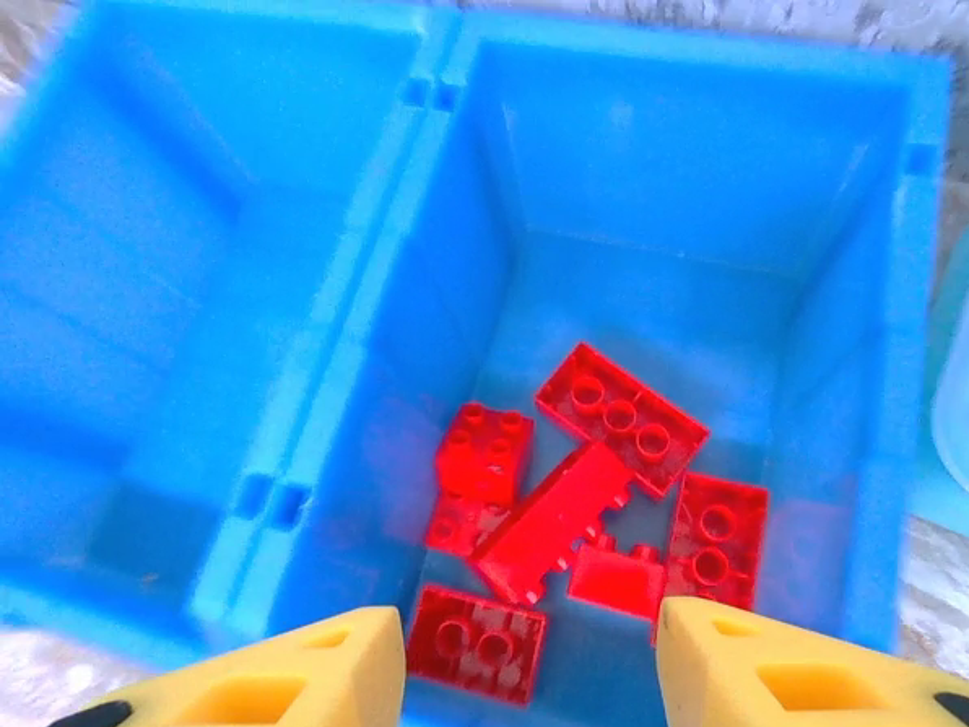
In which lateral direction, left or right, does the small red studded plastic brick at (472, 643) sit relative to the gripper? left
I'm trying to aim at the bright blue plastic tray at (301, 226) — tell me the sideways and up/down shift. left: 112mm, up: 10mm
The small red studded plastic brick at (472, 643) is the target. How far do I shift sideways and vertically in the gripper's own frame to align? left: 19mm, down: 111mm
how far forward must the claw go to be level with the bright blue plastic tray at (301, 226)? 258mm
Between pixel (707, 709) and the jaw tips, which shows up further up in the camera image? the jaw tips
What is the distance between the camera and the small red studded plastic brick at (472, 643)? 232mm
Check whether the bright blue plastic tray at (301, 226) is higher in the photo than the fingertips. yes
